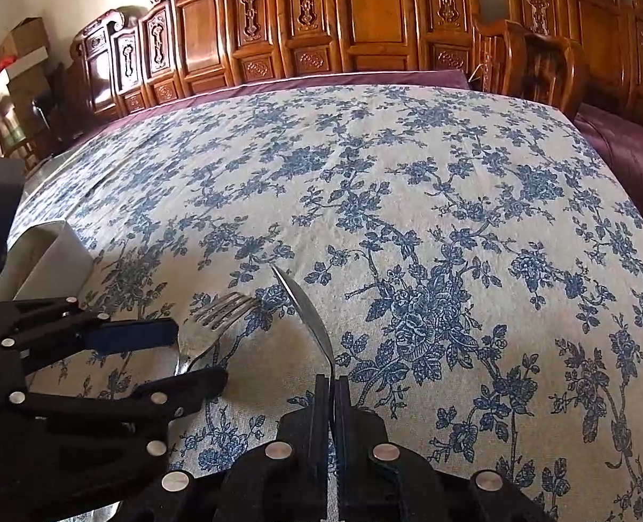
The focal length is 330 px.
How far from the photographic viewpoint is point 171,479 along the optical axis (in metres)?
0.060

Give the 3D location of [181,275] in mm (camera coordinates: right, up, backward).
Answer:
(-104, -9, -231)

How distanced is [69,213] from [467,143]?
53.1cm

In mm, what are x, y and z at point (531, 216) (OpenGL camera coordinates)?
(166, 41, -223)

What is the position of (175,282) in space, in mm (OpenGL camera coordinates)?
(-108, -13, -228)

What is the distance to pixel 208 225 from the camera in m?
0.268

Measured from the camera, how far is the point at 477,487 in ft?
0.188

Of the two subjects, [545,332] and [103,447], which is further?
[545,332]

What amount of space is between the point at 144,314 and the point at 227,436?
116 millimetres

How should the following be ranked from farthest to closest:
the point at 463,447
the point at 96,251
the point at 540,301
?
the point at 96,251 > the point at 540,301 > the point at 463,447

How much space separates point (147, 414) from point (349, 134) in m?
0.339

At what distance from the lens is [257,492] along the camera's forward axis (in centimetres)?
5.8

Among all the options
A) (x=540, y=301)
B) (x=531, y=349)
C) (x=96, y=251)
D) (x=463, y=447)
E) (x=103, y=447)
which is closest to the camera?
(x=103, y=447)

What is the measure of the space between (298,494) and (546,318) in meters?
0.171

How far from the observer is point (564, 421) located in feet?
0.380

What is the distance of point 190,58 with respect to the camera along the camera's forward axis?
1.146 m

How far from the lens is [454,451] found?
0.396ft

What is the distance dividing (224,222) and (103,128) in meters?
1.620

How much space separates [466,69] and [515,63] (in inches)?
22.36

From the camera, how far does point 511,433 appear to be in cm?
12.0

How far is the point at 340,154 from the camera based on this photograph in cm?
32.0

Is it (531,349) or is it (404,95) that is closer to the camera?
(531,349)

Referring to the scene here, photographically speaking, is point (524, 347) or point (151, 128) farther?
point (151, 128)
